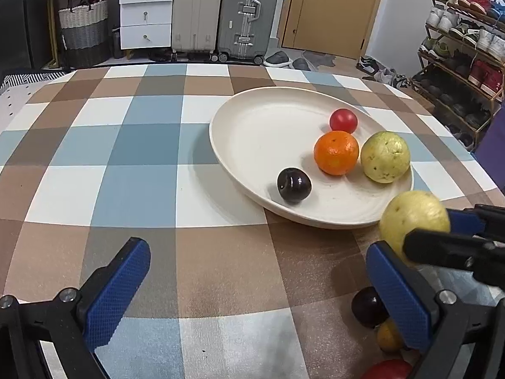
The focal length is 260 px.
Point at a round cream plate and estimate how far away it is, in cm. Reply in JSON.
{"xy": [263, 132], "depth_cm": 26.1}
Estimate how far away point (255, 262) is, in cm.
15.9
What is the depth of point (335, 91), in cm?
39.1
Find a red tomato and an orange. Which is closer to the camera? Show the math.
Red tomato: pixel (342, 120), depth ≈ 26.6 cm
Orange: pixel (335, 151), depth ≈ 20.9 cm
Compare the depths: 20.9 < 26.6
Answer: orange
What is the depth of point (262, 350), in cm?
11.6
